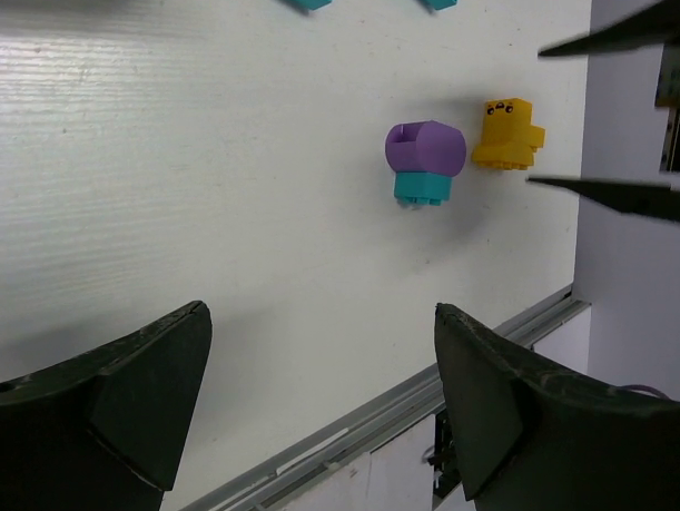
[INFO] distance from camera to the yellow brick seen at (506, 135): 40.7 cm
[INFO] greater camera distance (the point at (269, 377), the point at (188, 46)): the point at (269, 377)
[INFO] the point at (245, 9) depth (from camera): 25.3 cm
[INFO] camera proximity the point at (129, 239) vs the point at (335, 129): the point at (129, 239)
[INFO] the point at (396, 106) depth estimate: 34.4 cm
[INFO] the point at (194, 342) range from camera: 13.2 cm
